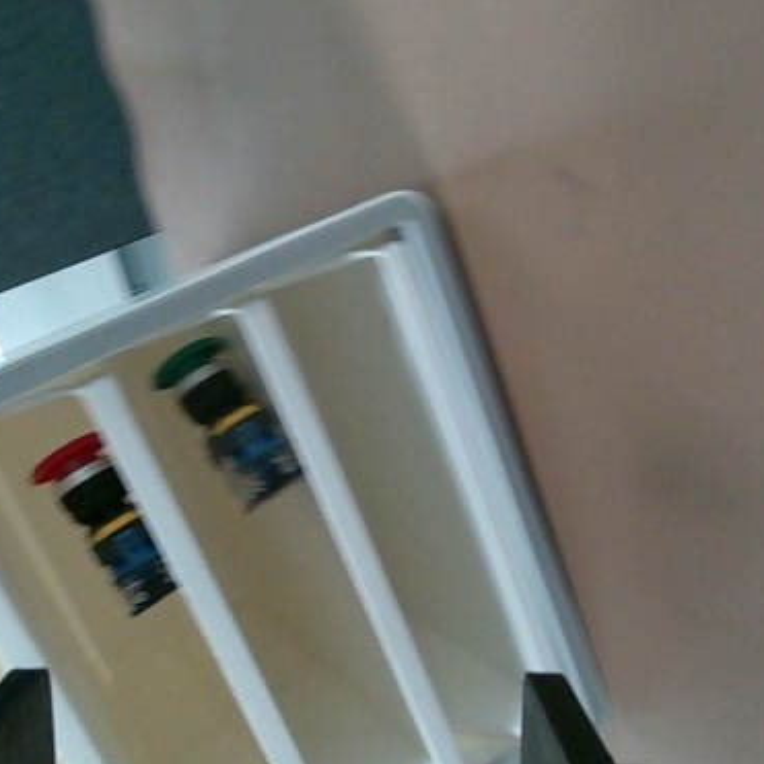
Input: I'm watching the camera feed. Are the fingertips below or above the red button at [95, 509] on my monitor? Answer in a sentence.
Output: In the picture, the fingertips are below the red button at [95, 509].
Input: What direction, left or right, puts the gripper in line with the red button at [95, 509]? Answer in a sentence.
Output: For alignment with the red button at [95, 509], the direction of travel is left.
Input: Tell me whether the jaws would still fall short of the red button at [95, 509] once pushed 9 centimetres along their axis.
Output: yep
